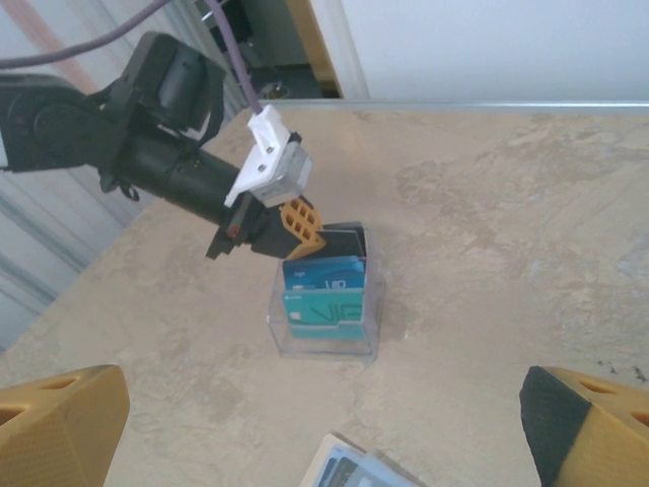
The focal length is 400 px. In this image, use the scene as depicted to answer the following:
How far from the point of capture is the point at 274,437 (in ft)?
1.22

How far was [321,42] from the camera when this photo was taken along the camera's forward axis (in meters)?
0.77

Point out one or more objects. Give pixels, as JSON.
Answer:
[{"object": "clear plastic box", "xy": [322, 339]}]

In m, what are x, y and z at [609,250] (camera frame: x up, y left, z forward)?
(-0.009, -0.273, 0.375)

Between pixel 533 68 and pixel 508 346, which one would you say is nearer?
pixel 508 346

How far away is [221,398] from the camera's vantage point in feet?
1.38

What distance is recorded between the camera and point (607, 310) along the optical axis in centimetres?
34.1

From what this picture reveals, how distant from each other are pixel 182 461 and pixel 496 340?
0.32 metres

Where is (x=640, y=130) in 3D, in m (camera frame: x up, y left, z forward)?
(0.127, -0.365, 0.454)

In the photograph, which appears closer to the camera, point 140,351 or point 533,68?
point 140,351

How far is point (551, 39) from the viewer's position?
0.55 m

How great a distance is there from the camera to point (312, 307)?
0.41 metres

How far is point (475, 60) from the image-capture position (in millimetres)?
635

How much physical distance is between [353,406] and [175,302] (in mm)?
297

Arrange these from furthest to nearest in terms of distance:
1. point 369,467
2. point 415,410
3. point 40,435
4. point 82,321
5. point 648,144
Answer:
point 82,321, point 648,144, point 415,410, point 369,467, point 40,435

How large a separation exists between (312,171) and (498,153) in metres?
0.27

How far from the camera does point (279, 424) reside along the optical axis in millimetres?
379

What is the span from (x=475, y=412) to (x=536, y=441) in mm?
268
